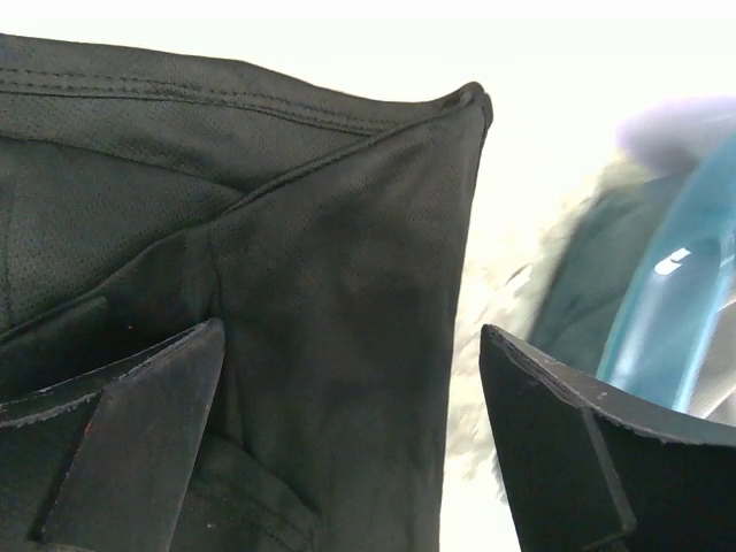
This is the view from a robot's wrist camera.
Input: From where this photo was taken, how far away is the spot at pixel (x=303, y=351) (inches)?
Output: Approximately 6.4 inches
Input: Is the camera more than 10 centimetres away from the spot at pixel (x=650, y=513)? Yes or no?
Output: No
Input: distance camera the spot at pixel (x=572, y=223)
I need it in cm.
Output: Approximately 23.2 centimetres
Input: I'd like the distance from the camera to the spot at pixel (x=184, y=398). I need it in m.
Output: Approximately 0.120 metres
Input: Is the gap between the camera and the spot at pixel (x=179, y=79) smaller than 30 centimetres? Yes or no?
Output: Yes
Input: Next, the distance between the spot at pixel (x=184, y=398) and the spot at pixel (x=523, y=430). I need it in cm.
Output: Approximately 8.7 centimetres
